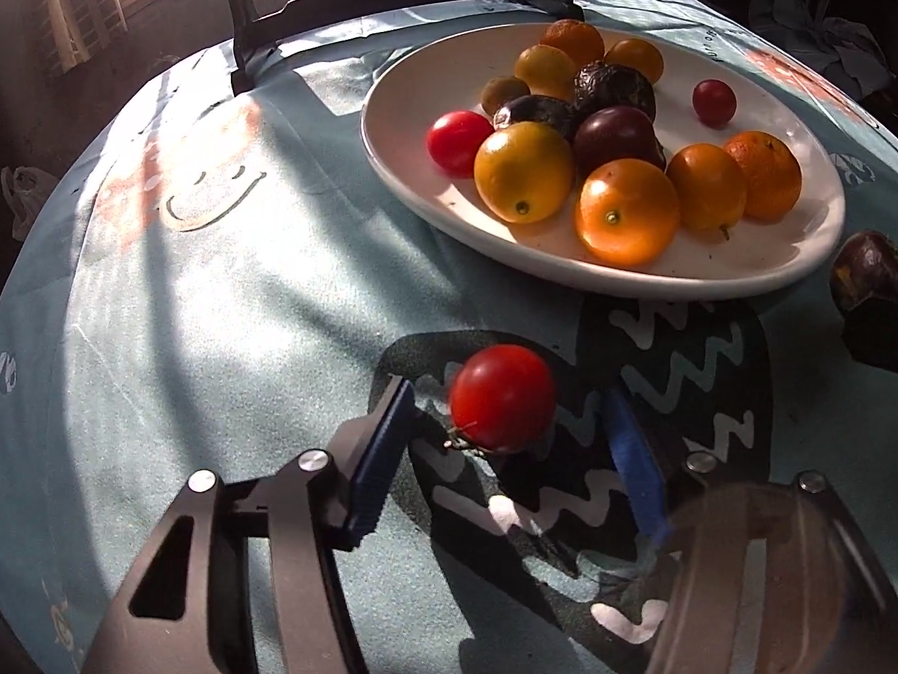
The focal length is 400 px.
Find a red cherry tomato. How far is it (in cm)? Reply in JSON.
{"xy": [504, 392], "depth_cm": 10.3}
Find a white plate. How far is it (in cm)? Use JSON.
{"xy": [442, 77], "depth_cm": 22.5}
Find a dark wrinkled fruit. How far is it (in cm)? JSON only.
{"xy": [555, 112], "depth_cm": 17.7}
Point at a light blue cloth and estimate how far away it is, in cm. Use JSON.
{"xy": [167, 336], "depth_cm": 13.0}
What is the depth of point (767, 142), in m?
0.151
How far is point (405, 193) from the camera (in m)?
0.129
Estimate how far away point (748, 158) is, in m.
0.151
